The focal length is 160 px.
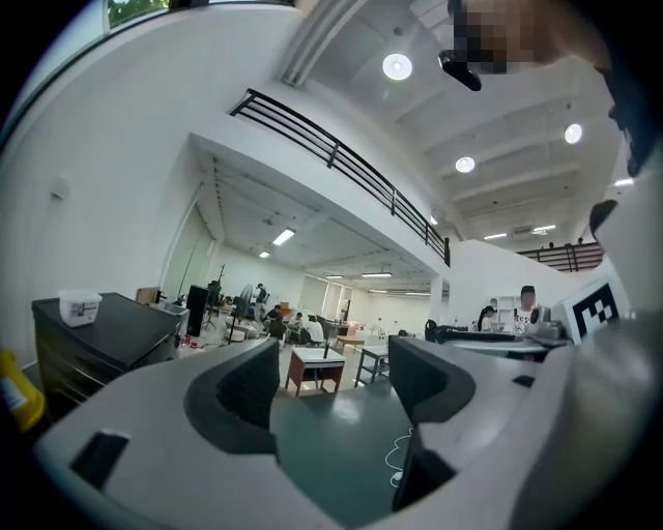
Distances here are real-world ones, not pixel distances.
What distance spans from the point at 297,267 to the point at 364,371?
4.640 metres

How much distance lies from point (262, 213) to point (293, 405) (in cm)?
325.6

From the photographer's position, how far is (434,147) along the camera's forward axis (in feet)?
11.507

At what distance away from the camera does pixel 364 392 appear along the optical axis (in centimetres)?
177.1

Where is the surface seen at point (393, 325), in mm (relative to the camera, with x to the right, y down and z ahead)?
(2345, 2554, 5874)

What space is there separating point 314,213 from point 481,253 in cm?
480.8

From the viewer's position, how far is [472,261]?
3.768m

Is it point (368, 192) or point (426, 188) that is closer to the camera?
point (368, 192)

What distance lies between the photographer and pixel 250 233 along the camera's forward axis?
13.839ft

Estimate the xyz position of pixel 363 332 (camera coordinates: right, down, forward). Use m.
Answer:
(0.937, 2.371, 4.969)

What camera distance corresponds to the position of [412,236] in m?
2.923

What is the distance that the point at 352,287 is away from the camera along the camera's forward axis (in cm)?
643.4

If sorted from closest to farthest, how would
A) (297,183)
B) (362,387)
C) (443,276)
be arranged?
(297,183) < (362,387) < (443,276)

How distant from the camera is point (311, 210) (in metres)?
2.610

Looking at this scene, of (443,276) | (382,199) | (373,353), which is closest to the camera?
(373,353)

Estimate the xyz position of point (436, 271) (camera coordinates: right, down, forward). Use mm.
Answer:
(2569, 226, 3556)

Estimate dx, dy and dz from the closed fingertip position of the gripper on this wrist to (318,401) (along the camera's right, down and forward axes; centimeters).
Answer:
(-19.9, 152.4, 131.5)

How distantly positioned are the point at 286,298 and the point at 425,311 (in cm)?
551.5

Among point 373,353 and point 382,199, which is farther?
point 382,199

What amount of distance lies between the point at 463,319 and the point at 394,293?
288.0 cm

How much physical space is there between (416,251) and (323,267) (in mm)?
3338

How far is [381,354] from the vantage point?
2.296 meters

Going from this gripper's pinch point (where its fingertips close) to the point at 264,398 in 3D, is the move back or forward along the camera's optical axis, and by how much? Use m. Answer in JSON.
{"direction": "back", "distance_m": 0.046}

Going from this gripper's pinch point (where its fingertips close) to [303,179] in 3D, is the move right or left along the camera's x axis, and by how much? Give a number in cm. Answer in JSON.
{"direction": "left", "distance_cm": 38.4}

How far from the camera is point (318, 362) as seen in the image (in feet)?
5.255

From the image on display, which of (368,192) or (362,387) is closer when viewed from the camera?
(362,387)

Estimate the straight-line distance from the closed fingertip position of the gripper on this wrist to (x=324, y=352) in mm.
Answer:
1973
